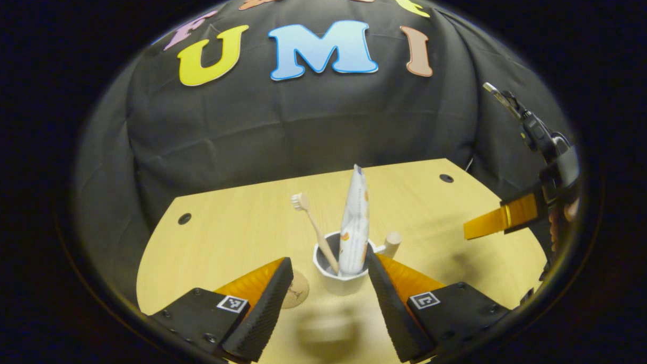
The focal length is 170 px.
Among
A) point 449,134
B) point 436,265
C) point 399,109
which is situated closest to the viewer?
point 436,265

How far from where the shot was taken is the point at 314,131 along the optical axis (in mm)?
631

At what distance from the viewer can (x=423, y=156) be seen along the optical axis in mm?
729

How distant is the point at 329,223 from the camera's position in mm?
372

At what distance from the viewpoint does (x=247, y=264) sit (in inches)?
10.83

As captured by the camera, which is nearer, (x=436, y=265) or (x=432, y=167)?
(x=436, y=265)

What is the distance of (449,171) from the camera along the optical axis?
20.34 inches

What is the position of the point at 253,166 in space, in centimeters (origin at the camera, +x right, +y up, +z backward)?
(-29.1, 7.4, -65.4)

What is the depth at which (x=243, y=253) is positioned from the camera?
0.300m

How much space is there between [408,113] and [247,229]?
2.561 ft

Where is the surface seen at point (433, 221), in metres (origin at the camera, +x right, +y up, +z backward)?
(0.263, -0.106, -0.328)

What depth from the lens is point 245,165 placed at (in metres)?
0.645

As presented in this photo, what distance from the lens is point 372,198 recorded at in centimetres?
43.3

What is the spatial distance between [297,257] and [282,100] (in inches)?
23.36

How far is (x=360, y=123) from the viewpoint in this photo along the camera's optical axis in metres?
0.632

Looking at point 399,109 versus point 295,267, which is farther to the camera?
point 399,109

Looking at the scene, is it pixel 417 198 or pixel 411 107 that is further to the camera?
pixel 411 107

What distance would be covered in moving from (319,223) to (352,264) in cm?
20.7

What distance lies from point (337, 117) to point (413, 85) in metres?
0.405

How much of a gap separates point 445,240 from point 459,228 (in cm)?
6.4

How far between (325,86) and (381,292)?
0.685 meters

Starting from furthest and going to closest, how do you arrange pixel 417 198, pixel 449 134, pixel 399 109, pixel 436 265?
pixel 449 134 → pixel 399 109 → pixel 417 198 → pixel 436 265

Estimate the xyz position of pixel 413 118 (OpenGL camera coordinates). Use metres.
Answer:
(0.402, 0.330, -0.630)
